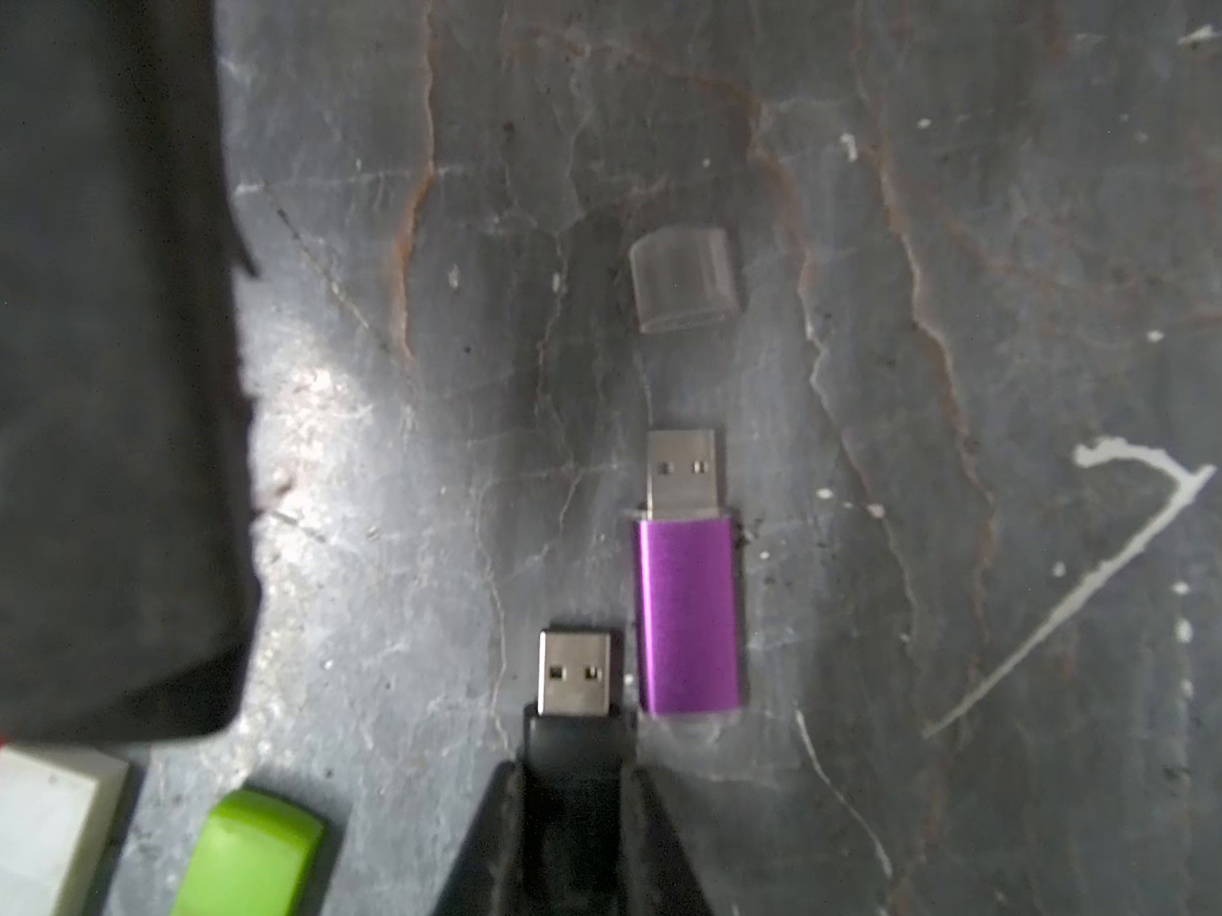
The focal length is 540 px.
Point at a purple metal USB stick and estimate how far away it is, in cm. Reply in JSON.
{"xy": [688, 656], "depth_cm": 9.0}
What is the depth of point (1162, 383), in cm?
9.9
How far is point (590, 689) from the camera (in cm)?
9.4
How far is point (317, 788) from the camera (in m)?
0.097
